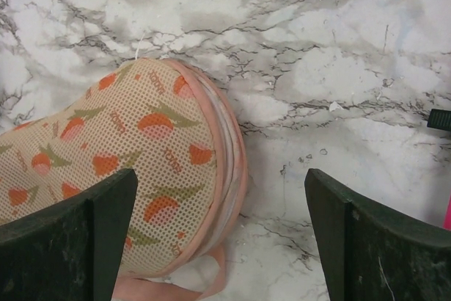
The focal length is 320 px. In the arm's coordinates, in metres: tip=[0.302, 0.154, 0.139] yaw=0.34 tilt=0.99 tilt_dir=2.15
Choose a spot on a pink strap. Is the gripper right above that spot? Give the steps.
Pink strap: pixel (138, 291)
Going straight down, the gripper lands at: (273, 167)
Offset right in the picture ~ -0.132 m
Offset up in the picture ~ -0.119 m
Picture right, in the arm's axes = (cos(yaw), sin(yaw)) = (cos(0.34), sin(0.34)) = (0.943, 0.333)
Picture up, in the arm's axes = (-sin(yaw), cos(yaw)) = (-0.333, 0.943)
Move = offset right * picture right + offset up * picture up = -0.132 * (0.943, 0.333) + (-0.119) * (-0.333, 0.943) = (-0.085, -0.156) m
New position = tip + move = (0.302, 0.154) + (-0.085, -0.156) = (0.217, -0.002) m
Distance to move = sqrt((-0.085)**2 + (-0.156)**2) = 0.178 m
Lined up (within 0.02 m)? 0.178 >= 0.02, so no
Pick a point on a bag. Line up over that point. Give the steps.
Bag: pixel (149, 122)
Going straight down, the gripper lands at: (273, 167)
Offset right in the picture ~ -0.092 m
Offset up in the picture ~ 0.037 m
Picture right, in the arm's axes = (cos(yaw), sin(yaw)) = (cos(0.34), sin(0.34)) = (0.943, 0.333)
Picture up, in the arm's axes = (-sin(yaw), cos(yaw)) = (-0.333, 0.943)
Move = offset right * picture right + offset up * picture up = -0.092 * (0.943, 0.333) + 0.037 * (-0.333, 0.943) = (-0.099, 0.004) m
New position = tip + move = (0.302, 0.154) + (-0.099, 0.004) = (0.203, 0.158) m
Distance to move = sqrt((-0.099)**2 + 0.004**2) = 0.099 m
Lined up to begin with (within 0.02 m)? 0.099 >= 0.02, so no
